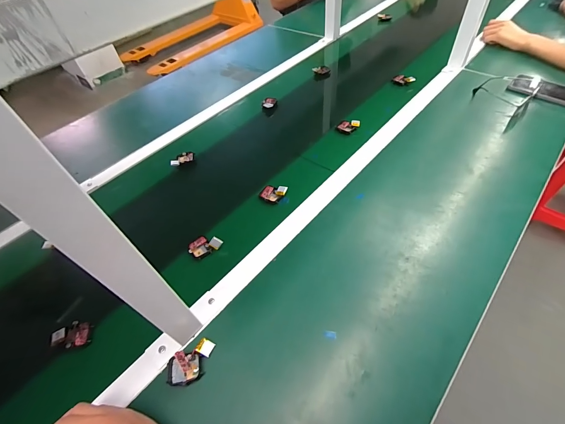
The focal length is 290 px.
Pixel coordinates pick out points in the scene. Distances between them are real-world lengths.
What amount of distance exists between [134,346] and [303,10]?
141.1cm

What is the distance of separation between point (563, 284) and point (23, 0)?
65.51 inches

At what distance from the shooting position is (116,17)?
8.31 inches

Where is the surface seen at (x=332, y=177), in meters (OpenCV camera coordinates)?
(0.103, -0.072, 0.606)

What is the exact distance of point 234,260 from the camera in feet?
1.765

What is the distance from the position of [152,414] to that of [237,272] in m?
0.216

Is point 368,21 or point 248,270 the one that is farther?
point 368,21

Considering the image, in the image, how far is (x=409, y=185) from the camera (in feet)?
1.919

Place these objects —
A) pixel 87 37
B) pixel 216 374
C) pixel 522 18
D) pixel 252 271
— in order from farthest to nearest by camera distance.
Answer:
1. pixel 522 18
2. pixel 252 271
3. pixel 216 374
4. pixel 87 37

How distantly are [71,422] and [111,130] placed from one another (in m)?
0.771

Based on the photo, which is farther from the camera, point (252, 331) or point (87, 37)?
point (252, 331)

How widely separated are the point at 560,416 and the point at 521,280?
526 mm

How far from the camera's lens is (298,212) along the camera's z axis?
1.820ft

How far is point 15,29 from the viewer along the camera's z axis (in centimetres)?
17.7

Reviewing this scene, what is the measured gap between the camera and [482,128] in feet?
2.313

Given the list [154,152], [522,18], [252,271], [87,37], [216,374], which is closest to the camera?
[87,37]

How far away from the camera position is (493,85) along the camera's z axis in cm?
74.8

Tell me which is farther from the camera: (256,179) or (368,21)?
(368,21)

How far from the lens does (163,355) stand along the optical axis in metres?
0.420

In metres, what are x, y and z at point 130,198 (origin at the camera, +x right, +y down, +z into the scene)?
(-0.326, -0.030, 0.630)

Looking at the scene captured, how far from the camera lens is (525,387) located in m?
0.890

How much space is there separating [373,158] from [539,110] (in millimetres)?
448

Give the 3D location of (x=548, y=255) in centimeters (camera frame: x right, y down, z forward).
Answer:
(109.9, 18.0, 121.0)
